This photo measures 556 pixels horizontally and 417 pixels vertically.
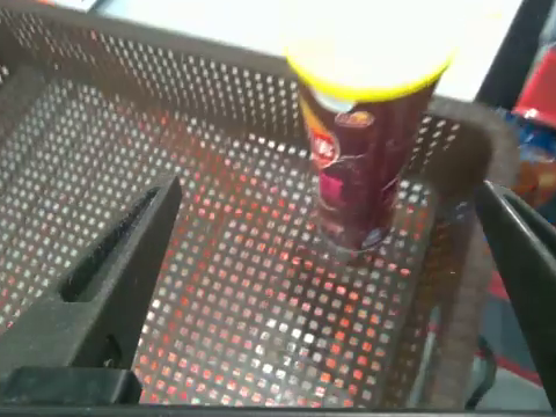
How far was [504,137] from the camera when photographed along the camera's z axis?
9.71 inches

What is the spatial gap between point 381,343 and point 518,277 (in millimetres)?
222

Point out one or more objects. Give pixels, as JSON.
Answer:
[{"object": "chip can", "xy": [361, 151]}]

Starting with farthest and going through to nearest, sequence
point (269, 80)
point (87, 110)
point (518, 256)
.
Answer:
point (87, 110) > point (269, 80) > point (518, 256)

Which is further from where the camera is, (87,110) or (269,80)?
(87,110)

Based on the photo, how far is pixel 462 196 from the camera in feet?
0.939

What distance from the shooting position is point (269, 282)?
1.087 ft

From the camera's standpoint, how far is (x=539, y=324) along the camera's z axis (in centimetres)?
8.7

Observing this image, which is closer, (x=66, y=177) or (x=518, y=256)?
(x=518, y=256)

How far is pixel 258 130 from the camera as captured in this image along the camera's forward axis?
366 millimetres

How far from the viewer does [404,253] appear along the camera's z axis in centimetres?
31.9

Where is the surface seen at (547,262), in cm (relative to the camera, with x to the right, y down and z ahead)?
(6.5, 1.3, 8.6)

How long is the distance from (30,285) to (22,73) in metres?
0.252

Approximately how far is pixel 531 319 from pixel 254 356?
256 mm

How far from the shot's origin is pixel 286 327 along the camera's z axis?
0.317 m

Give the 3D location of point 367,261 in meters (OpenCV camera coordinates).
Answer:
(0.078, 0.045, 0.323)

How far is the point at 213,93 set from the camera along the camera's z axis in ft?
1.143

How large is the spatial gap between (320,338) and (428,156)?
0.573 feet
